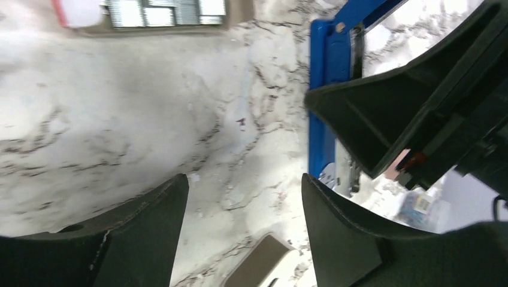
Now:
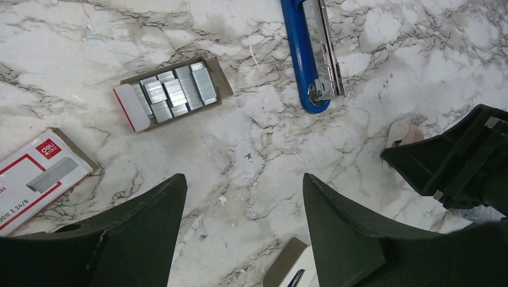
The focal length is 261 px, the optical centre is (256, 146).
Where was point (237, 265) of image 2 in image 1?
[195, 268]
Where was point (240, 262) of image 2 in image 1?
[199, 265]
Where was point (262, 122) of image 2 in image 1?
[268, 78]
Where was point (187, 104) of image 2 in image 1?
[173, 10]
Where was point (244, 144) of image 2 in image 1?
[239, 104]
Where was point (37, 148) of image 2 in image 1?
out of view
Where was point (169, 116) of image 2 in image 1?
[137, 22]
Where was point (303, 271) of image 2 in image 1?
[276, 280]
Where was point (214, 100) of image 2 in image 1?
[218, 21]
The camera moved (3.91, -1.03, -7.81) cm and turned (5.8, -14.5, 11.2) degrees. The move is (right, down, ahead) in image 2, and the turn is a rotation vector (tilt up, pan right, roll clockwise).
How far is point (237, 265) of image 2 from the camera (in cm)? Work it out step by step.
In image 1: (195, 268)
Lens distortion: small
With the camera's turn undone = (195, 268) rotated by (-5.8, 14.5, -11.2) degrees = (289, 303)
Parallax in x = 289 − 237 = 52 px
Pixels from centre = 289 − 256 = 33 px
Depth = (focal length × move right − pixels from centre × move ahead) ÷ parallax = (261 × 3.91 − 33 × (-7.81)) ÷ 52 = (1020.51 − (-257.73)) ÷ 52 = 1278.24 ÷ 52 = 24.6 cm
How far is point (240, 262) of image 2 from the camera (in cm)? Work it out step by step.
In image 1: (199, 265)
Lens distortion: small
With the camera's turn undone = (199, 265) rotated by (-5.8, 14.5, -11.2) degrees = (292, 300)
Parallax in x = 292 − 240 = 52 px
Pixels from centre = 292 − 256 = 36 px
Depth = (focal length × move right − pixels from centre × move ahead) ÷ parallax = (261 × 3.91 − 36 × (-7.81)) ÷ 52 = (1020.51 − (-281.16)) ÷ 52 = 1301.67 ÷ 52 = 25.0 cm
